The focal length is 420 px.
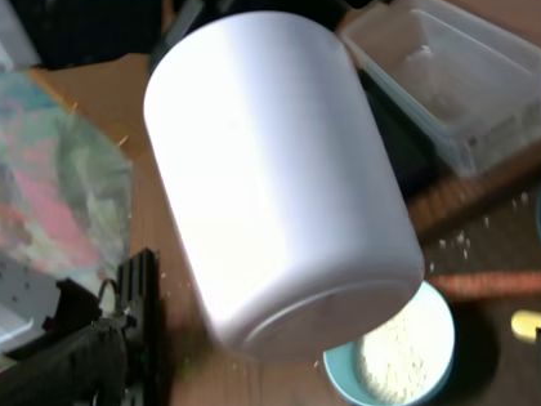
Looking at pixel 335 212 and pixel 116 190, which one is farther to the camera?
pixel 116 190

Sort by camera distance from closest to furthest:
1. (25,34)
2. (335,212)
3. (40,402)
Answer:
(40,402), (335,212), (25,34)

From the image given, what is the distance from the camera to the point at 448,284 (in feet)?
1.230

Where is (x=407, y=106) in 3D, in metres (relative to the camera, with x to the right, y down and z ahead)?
(0.157, -0.110, 0.461)

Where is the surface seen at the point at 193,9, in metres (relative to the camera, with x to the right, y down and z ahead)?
(-0.032, -0.083, 0.184)

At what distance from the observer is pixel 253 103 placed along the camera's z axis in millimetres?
125

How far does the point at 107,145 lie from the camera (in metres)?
0.987

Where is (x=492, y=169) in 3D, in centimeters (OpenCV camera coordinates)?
(25.2, -3.8, 44.6)

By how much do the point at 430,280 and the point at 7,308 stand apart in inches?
15.79

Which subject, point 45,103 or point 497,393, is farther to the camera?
point 45,103

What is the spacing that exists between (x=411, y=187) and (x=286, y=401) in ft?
0.914

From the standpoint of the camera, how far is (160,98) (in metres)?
0.146

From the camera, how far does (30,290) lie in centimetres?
45.9

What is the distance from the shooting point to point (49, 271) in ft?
3.717

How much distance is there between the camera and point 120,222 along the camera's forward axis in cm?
110.2

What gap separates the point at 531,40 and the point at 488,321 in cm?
41.7

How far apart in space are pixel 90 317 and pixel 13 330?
9.3 centimetres

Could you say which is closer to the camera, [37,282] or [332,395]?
[332,395]

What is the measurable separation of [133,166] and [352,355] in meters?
0.725

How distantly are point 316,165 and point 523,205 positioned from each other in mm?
376

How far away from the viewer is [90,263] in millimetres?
1147

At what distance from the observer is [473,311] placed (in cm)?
36.9

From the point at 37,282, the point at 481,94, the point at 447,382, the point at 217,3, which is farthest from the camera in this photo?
the point at 481,94
